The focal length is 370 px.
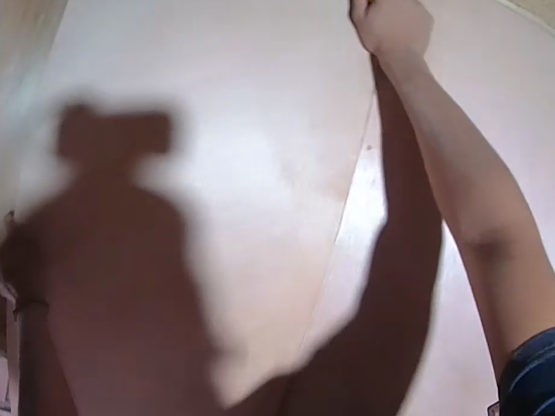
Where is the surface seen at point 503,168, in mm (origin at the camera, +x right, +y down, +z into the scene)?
(218, -41, 306)

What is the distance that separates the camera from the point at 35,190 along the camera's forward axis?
1.471 ft

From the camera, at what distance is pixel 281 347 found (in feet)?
1.549

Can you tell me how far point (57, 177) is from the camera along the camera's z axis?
451 millimetres

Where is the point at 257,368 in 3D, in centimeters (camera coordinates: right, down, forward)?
(-2.5, 21.9, 47.0)

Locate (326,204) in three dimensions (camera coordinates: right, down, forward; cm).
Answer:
(6.2, -0.5, 46.4)

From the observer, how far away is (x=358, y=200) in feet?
1.518

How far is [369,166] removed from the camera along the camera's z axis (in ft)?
1.513

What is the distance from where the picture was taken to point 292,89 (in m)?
0.456

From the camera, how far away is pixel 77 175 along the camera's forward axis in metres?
0.456

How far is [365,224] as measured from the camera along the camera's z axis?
46.5 cm

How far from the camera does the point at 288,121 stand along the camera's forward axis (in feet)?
1.505
